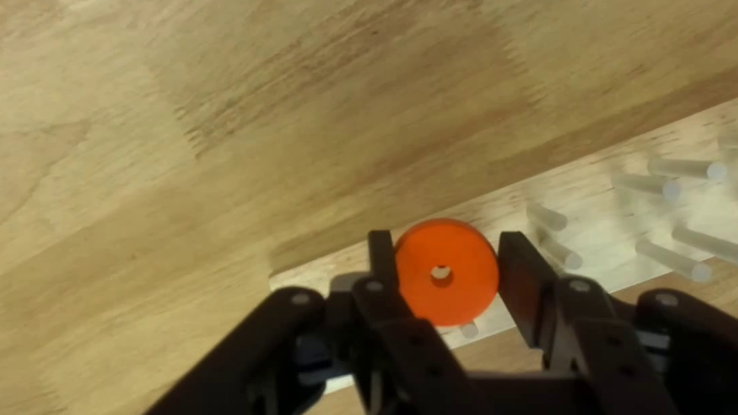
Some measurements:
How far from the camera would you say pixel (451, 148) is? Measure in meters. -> 0.202 m
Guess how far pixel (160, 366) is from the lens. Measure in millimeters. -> 216 mm
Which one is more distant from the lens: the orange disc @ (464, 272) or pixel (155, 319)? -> pixel (155, 319)
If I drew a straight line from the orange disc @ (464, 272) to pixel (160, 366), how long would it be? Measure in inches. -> 5.6 in
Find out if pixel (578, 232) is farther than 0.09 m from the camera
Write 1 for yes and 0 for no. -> 1
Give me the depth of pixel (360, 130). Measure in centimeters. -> 20.2 cm
